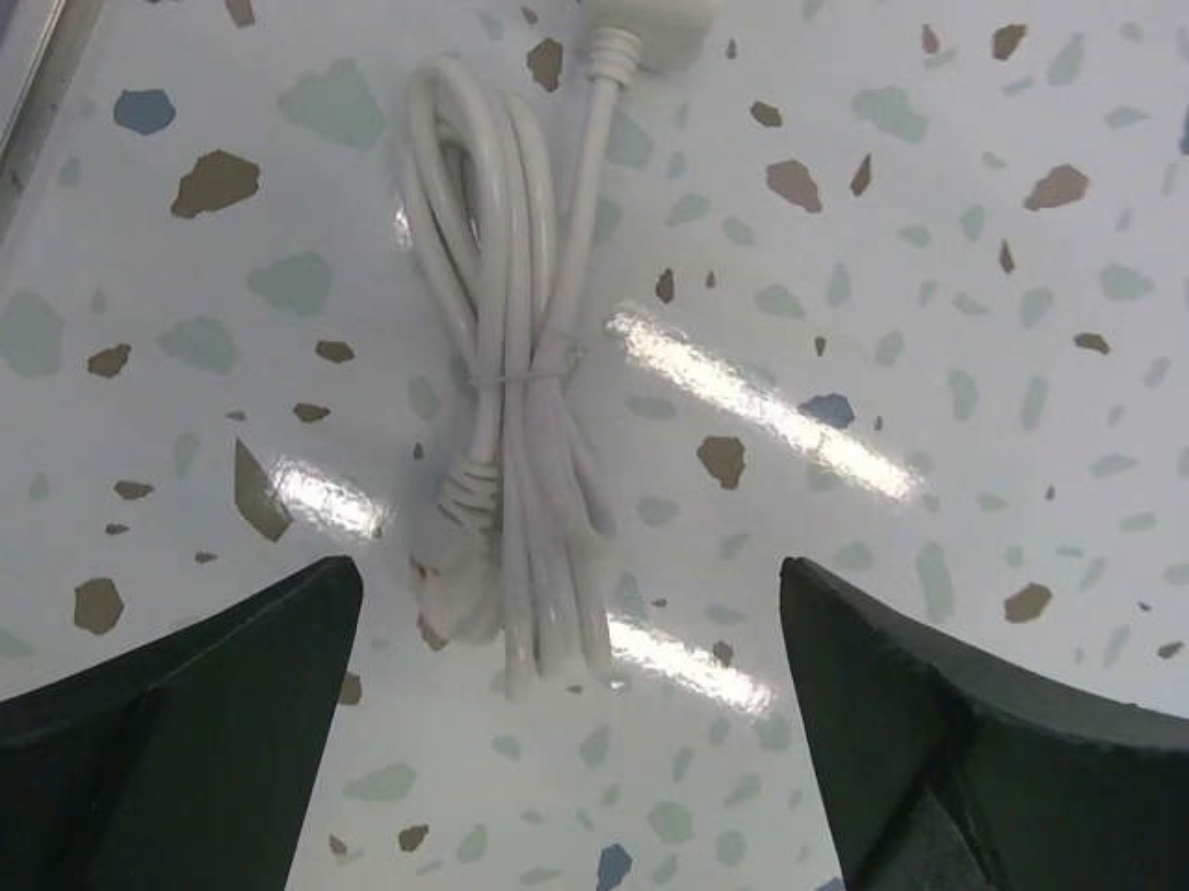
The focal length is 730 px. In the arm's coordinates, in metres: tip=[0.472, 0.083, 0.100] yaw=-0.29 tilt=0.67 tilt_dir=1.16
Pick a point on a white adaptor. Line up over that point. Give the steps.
White adaptor: at (671, 28)
Where the gripper would land: (556, 517)
Offset right in the picture ~ 0.033 m
Offset up in the picture ~ 0.130 m
Picture right, in the arm's axes = (cos(yaw), sin(yaw)) = (cos(-0.29), sin(-0.29)) = (0.958, -0.286)
Picture up, in the arm's axes = (-sin(yaw), cos(yaw)) = (0.286, 0.958)
Move = offset right * picture right + offset up * picture up = 0.033 * (0.958, -0.286) + 0.130 * (0.286, 0.958) = (0.069, 0.115) m
Goal = tip + move = (0.472, 0.083) + (0.069, 0.115) = (0.541, 0.198) m
Length of the move = sqrt(0.069**2 + 0.115**2) = 0.134 m
Lined up already (within 0.02 m)? 0.134 >= 0.02, so no
